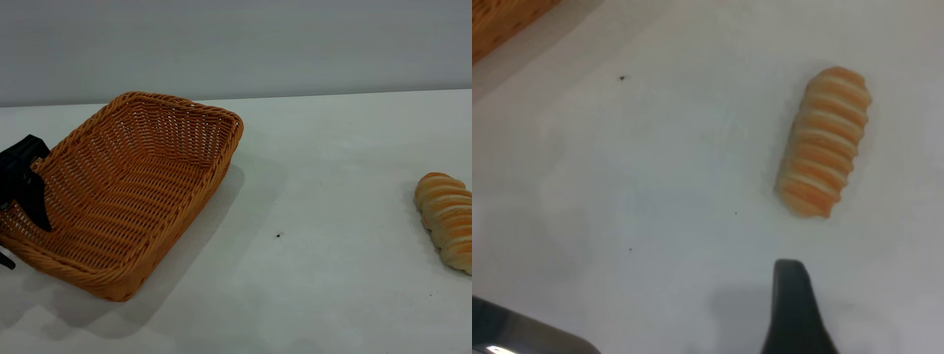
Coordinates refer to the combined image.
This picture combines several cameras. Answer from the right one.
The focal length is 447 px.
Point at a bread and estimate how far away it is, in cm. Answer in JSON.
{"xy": [824, 144], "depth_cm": 39.6}
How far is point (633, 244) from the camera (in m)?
0.415
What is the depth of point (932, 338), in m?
0.401
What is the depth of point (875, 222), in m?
0.424
